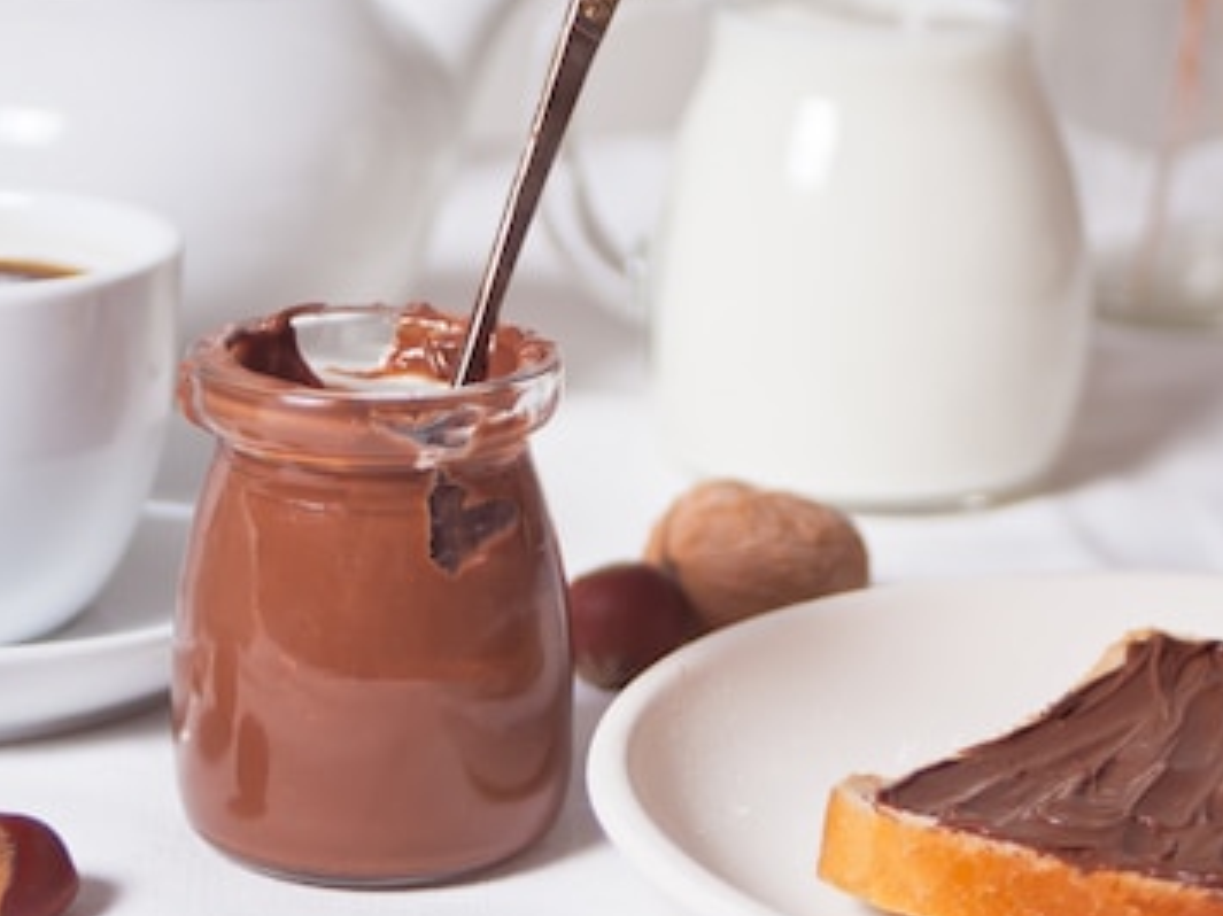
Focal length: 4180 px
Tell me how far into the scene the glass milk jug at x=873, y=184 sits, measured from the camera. about 89.1 cm
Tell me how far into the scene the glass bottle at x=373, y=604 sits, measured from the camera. about 67.3 cm
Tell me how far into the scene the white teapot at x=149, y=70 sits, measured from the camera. about 88.7 cm
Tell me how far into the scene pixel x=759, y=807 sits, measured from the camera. about 69.7 cm
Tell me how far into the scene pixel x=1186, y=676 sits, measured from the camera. about 70.1 cm
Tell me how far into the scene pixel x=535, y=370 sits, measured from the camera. about 68.4 cm
